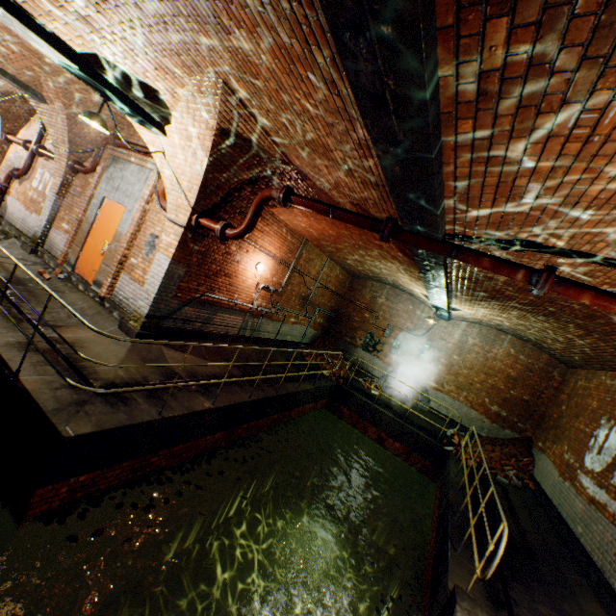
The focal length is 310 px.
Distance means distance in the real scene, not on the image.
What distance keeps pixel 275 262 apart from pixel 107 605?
861 centimetres

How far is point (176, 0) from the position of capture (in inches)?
111

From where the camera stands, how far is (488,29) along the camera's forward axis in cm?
158

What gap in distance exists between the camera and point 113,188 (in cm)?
780

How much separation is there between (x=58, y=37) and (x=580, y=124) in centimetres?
584

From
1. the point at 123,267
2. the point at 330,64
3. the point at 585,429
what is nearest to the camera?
the point at 330,64

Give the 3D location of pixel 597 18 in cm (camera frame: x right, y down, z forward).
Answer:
(133, -133, 142)

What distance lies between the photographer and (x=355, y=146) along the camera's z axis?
11.1 ft

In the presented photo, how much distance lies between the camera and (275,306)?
10648 millimetres

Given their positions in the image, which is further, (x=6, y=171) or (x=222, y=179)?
(x=6, y=171)

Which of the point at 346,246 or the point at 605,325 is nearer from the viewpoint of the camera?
the point at 605,325

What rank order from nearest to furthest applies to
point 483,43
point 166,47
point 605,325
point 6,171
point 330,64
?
point 483,43
point 330,64
point 166,47
point 605,325
point 6,171

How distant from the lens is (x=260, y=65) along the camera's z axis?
123 inches

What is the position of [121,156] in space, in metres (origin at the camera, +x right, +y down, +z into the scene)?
(-4.69, -3.81, 7.75)

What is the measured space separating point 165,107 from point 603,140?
555 centimetres

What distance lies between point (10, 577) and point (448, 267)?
8.02 m

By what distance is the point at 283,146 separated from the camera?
16.0 feet

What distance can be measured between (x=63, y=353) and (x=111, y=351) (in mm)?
752

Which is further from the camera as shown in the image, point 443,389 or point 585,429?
point 443,389

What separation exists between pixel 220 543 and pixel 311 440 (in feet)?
16.5

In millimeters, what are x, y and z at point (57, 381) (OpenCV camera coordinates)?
(-3813, 1120, 4684)

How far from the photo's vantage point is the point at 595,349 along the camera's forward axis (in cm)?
763

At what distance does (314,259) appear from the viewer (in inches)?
458
